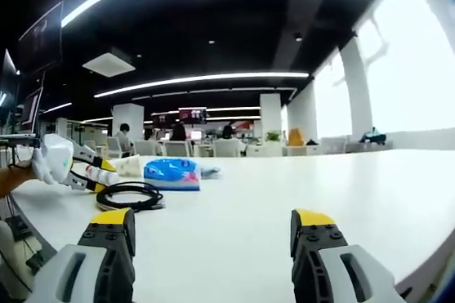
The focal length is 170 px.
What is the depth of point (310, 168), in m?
0.589
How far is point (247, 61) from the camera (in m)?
3.671
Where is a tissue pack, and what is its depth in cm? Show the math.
Location: (171, 173)
Edges: (143, 173), (200, 173)
Size in pixels = 200 - 143 = 57 px
Actual size ≈ 14.0 cm
Depth = focal length · actual size / size in pixels = 170 · 14.0 / 57 = 41.8 cm
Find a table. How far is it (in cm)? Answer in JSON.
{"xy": [275, 198], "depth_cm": 30.4}
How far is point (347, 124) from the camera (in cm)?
218.5
